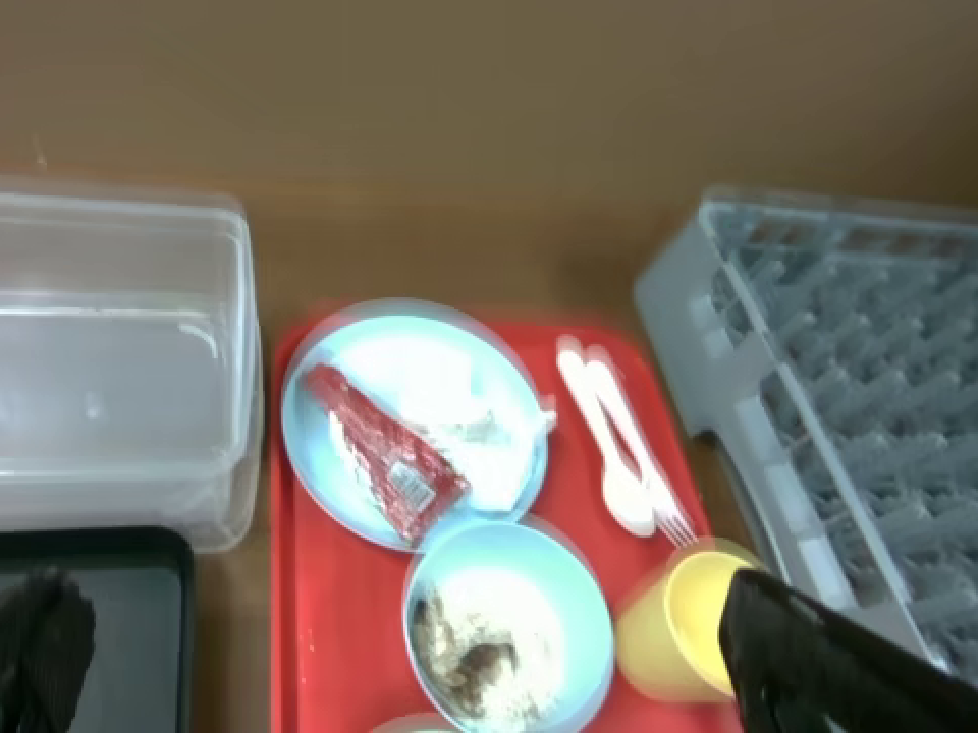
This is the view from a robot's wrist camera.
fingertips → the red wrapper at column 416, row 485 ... 32.6 centimeters
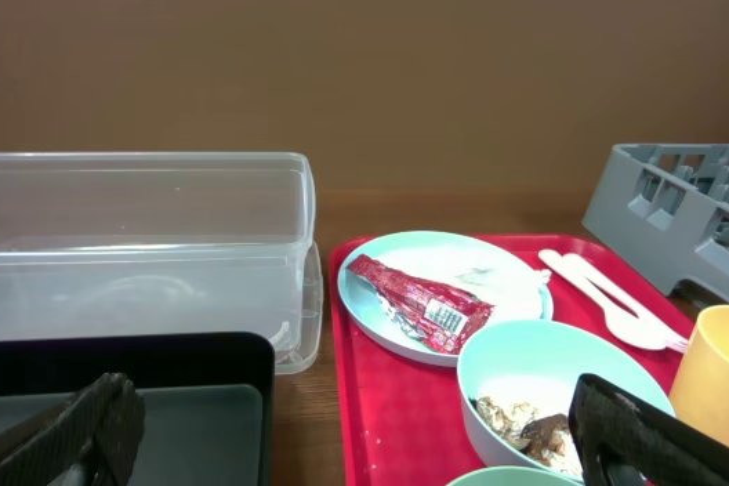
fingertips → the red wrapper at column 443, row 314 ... 26.5 centimeters
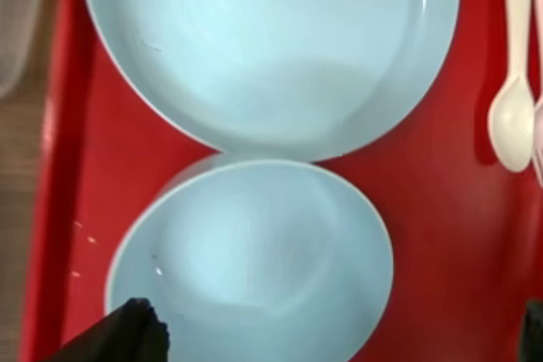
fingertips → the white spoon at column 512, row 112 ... 25.0 centimeters
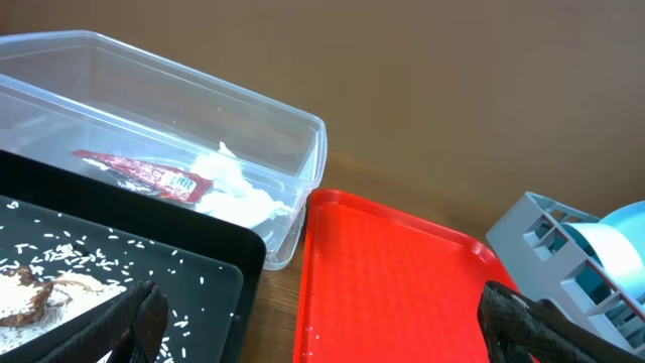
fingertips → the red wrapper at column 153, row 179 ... 27.7 centimeters
